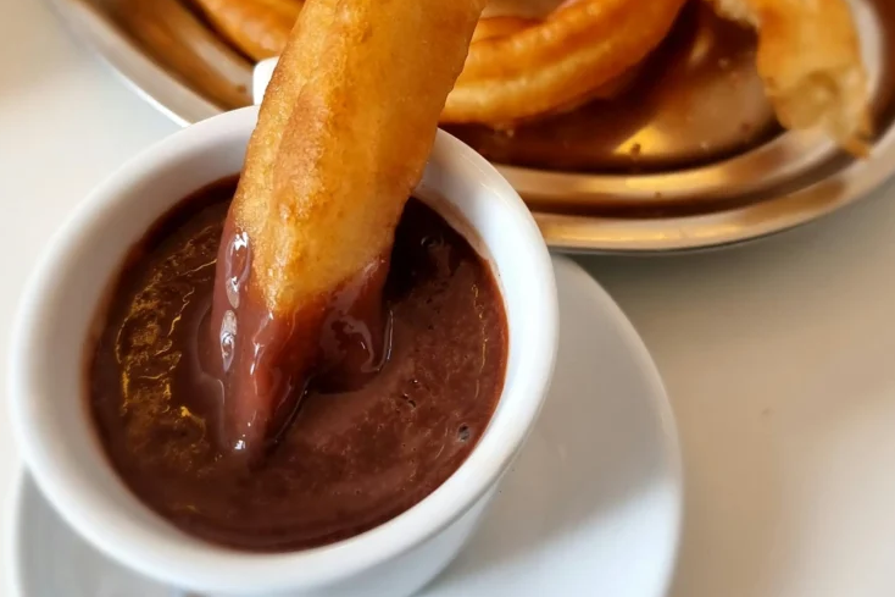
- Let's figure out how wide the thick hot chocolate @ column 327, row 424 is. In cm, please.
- Best guess: 7.2 cm.
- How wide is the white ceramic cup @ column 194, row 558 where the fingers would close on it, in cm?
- The white ceramic cup @ column 194, row 558: about 9.0 cm.
